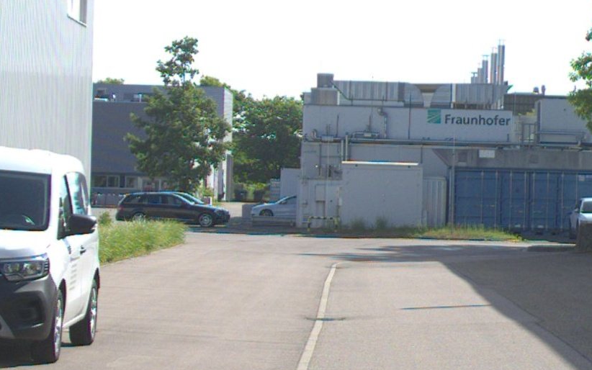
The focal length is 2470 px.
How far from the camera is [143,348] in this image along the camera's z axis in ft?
76.0

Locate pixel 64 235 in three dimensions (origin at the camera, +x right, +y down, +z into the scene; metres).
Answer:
(-1.94, 0.42, 20.81)

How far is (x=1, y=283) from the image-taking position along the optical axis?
20153 millimetres

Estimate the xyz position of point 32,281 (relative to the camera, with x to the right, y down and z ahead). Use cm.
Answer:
(-213, 78, 2003)

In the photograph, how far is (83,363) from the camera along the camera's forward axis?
68.3 ft

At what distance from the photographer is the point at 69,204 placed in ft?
69.6

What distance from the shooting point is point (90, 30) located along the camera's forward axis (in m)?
61.2

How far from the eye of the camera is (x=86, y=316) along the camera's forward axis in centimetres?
2124

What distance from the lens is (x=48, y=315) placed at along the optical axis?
65.4 ft

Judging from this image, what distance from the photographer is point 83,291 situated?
21.1 metres

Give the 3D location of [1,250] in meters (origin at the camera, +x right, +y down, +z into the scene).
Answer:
(-2.38, 0.53, 20.08)

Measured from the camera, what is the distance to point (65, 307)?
20.1 m
